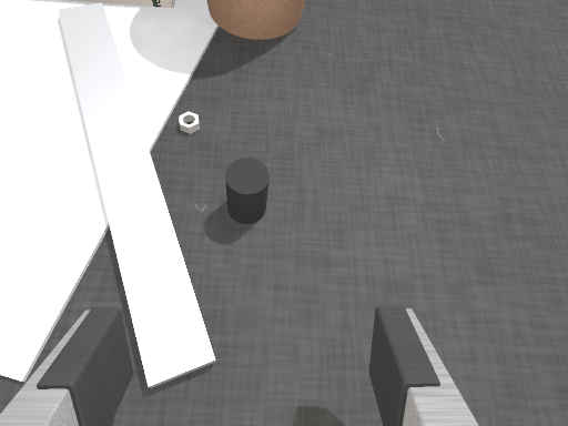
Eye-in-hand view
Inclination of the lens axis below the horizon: 61°
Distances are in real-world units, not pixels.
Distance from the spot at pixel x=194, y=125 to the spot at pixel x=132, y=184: 5cm
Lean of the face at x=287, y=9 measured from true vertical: 6°
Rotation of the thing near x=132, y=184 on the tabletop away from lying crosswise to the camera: 67°
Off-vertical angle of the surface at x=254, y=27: 8°
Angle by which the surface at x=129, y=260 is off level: 0°
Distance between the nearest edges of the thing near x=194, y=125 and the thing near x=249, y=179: 4cm
